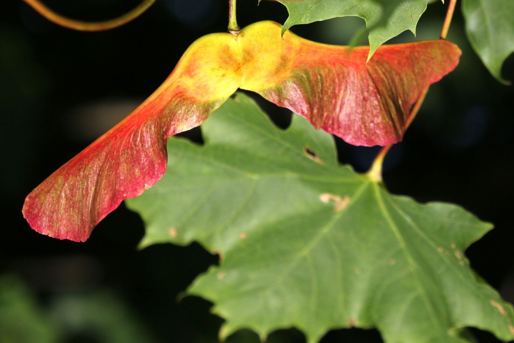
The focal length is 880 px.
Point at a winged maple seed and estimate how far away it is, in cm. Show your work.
Pixel: (210, 83)
Edge pixels: (25, 200), (451, 43)
Apparent size = sqrt((451 - 25)^2 + (200 - 43)^2) = 454 px
Real size: about 8.0 cm
Distance from the camera = focal length * real size / apparent size = 880 * 8.0 / 454 = 15.5 cm
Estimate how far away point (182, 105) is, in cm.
15.3
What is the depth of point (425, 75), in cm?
15.9
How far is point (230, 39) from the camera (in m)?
0.156
